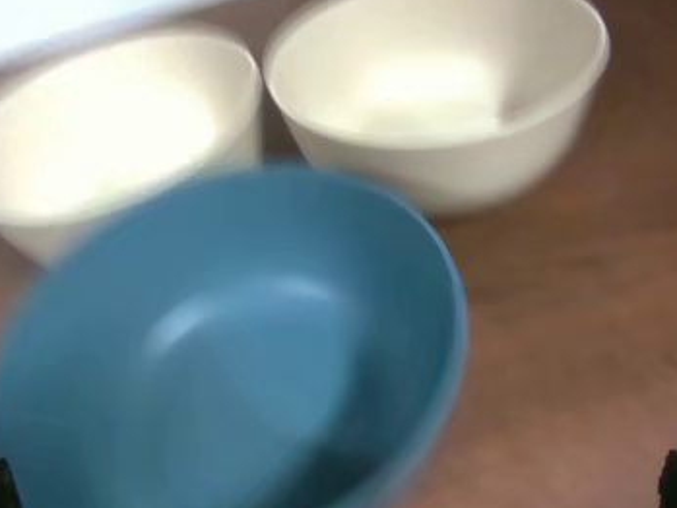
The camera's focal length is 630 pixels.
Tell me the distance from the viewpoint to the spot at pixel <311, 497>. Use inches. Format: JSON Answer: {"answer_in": 9.3}
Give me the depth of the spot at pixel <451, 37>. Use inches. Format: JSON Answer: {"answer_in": 15.3}
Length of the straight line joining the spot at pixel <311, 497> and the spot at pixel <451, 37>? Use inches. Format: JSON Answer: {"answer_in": 11.1}
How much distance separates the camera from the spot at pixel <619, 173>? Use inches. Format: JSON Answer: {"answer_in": 13.1}
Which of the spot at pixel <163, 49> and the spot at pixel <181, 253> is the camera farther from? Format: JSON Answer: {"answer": "spot at pixel <163, 49>"}
